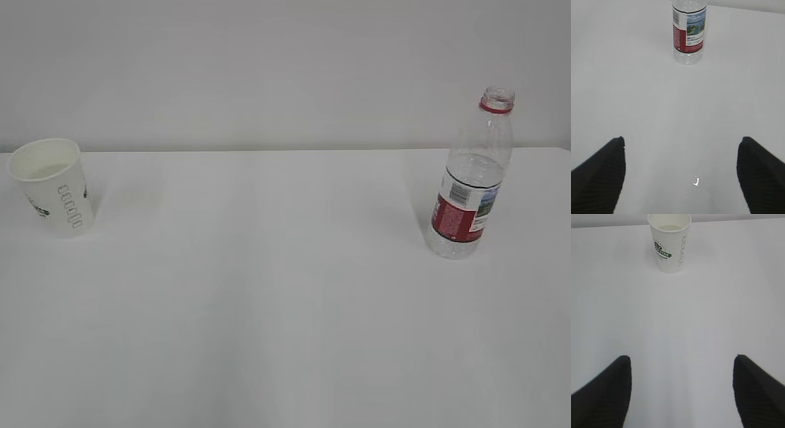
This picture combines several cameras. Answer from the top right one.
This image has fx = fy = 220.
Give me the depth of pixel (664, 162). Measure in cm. 34.2 cm
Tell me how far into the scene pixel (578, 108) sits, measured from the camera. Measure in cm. 40.1 cm
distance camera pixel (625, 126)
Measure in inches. 14.9 in
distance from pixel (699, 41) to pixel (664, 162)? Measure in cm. 23.4 cm
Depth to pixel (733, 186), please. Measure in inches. 12.6 in
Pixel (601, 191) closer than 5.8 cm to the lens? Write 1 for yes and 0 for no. 0
